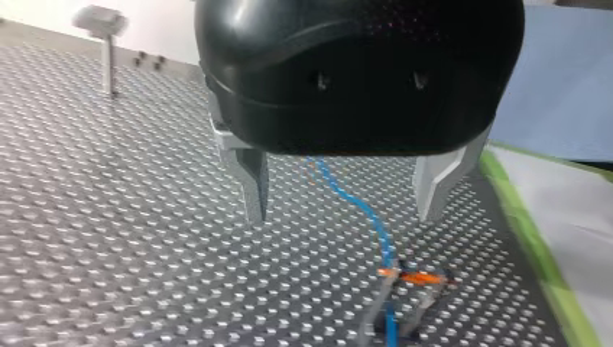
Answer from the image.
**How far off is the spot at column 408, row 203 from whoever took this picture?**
56.8 cm.

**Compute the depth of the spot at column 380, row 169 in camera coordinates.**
61.8 cm.

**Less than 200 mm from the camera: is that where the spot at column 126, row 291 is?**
No.

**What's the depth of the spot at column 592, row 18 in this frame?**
112.1 cm.

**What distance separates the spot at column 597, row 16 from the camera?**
112.7 cm.

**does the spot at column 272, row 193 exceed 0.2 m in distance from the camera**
Yes.

